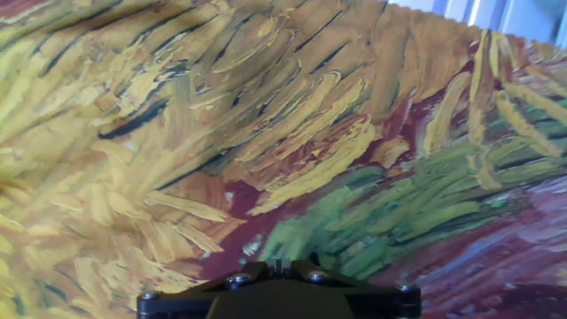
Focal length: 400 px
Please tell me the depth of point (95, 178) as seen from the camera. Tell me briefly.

Its depth is about 29.4 cm.

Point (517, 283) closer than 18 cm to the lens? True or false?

false

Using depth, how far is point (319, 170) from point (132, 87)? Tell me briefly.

Around 14.9 cm, point to point.

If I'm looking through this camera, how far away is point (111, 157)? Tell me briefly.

About 29.3 cm from the camera.

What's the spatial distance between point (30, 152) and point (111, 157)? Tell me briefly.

Somewhere around 6.1 cm.

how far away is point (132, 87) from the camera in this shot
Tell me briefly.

Estimated at 29.3 cm.

